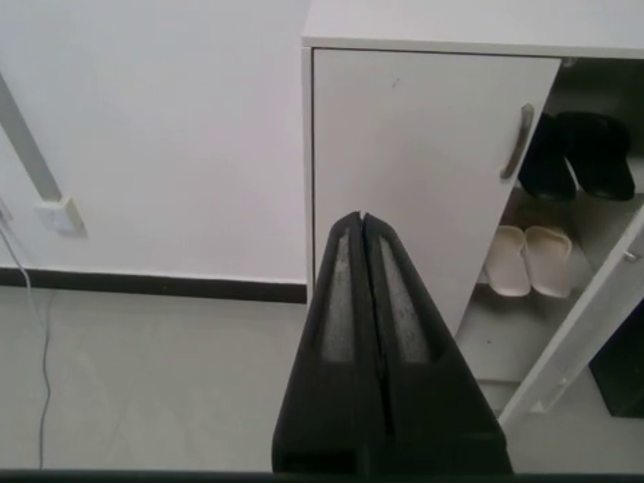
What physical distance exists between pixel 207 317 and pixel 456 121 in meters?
0.74

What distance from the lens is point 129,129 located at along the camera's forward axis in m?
0.74

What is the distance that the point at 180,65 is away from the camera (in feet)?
2.16

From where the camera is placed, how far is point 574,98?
65.8cm

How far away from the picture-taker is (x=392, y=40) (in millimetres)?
374

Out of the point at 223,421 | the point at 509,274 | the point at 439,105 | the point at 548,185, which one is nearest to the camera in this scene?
the point at 439,105

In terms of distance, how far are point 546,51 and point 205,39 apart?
46.3cm

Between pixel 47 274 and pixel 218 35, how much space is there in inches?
28.21

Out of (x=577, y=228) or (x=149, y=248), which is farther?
(x=149, y=248)

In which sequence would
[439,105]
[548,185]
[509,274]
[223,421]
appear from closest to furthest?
[439,105] → [548,185] → [509,274] → [223,421]

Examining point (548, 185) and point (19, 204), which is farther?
point (19, 204)

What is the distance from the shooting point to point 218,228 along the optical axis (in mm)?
885

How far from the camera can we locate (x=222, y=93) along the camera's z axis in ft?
2.25

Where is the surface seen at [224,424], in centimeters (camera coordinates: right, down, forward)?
(-18.9, 35.2, 83.4)

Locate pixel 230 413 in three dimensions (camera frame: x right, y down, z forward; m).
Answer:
(-0.181, 0.337, 0.848)

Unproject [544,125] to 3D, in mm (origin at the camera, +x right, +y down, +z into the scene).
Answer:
(309, -162, 607)

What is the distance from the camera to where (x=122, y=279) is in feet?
3.27

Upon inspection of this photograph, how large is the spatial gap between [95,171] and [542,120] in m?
0.75

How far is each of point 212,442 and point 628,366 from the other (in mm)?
778

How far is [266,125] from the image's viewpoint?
2.356ft

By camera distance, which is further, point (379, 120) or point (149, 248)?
point (149, 248)

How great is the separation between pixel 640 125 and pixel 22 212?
1094 millimetres

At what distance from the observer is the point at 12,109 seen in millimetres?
721
